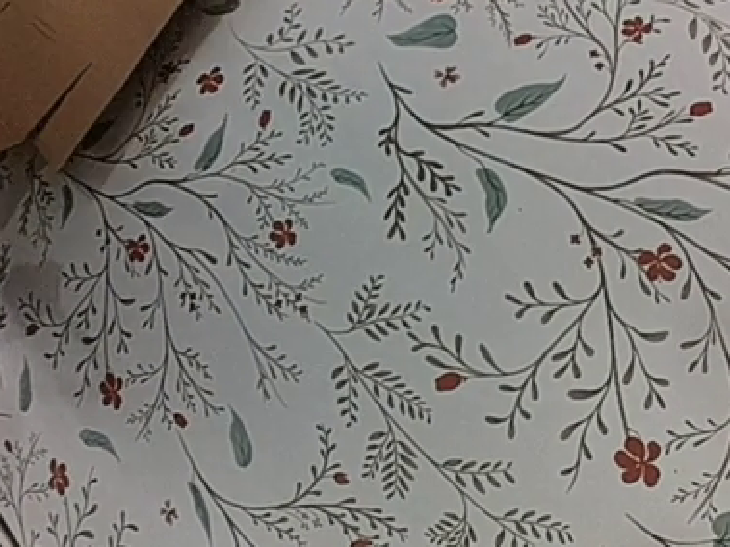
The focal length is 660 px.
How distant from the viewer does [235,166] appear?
0.318 m

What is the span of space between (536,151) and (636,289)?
0.233ft

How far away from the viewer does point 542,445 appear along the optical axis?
235 mm

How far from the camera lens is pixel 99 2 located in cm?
37.5

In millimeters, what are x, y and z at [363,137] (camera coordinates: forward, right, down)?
(294, -1, -61)

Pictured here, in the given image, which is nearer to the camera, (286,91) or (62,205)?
(286,91)

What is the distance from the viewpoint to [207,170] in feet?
1.066

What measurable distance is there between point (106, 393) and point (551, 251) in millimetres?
230

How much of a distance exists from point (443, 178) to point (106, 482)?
0.225m

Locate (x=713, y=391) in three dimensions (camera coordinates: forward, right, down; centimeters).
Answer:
(21.4, 12.7, 4.4)

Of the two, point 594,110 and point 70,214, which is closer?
point 594,110

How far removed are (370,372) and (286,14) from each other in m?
0.194

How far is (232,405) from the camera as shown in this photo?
0.290 meters

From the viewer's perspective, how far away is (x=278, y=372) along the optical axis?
0.284 meters

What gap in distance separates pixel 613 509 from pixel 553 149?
0.145m

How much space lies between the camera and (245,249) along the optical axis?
0.305 metres

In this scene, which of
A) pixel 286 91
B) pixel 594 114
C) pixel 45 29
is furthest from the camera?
pixel 45 29

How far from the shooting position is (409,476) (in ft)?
0.827

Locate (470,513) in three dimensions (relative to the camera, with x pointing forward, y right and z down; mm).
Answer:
(239, 39, 92)

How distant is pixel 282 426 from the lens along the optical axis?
0.278 meters

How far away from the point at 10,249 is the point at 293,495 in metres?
0.247

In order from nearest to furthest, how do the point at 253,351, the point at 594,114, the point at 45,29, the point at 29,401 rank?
the point at 594,114, the point at 253,351, the point at 29,401, the point at 45,29

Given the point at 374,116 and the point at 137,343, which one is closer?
the point at 374,116
